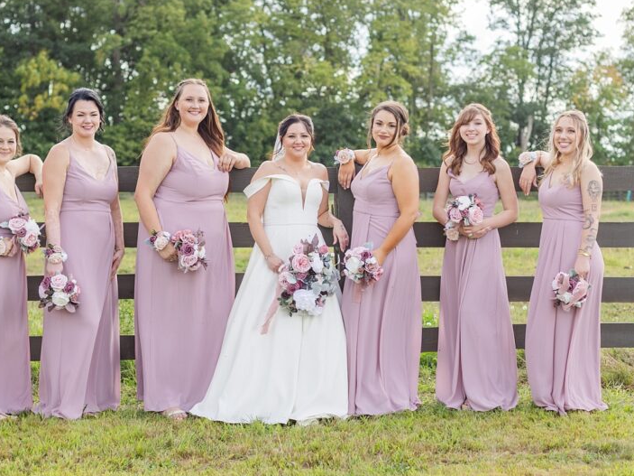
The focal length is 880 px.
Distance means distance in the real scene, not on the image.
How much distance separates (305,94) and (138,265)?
105ft

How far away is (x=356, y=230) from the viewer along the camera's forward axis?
6.60 metres

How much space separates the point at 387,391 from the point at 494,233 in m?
1.41

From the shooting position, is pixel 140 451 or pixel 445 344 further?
pixel 445 344

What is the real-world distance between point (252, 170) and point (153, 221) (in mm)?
956

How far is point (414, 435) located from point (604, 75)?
139ft

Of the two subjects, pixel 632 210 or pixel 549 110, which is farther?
pixel 549 110

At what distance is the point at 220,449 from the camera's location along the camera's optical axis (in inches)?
215

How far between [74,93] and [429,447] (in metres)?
3.48

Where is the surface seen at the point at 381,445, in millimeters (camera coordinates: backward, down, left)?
(-5558, 1294, -403)

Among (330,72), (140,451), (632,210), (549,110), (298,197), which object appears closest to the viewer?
(140,451)

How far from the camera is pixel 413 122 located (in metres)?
39.7

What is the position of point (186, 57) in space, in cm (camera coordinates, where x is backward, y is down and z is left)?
(-3498, -726, 526)

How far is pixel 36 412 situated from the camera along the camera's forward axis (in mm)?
6225

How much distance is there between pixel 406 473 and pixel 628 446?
4.89ft

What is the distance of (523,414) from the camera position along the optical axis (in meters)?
6.39

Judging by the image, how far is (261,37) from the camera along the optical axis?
3812cm

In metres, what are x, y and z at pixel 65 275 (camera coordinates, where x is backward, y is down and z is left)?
(-6.13, 0.26, 1.78)

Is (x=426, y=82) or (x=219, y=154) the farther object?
(x=426, y=82)

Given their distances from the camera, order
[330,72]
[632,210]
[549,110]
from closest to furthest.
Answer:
[632,210] → [330,72] → [549,110]

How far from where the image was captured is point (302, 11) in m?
39.0

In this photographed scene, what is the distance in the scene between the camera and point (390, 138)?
6.35m

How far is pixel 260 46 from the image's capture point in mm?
38931
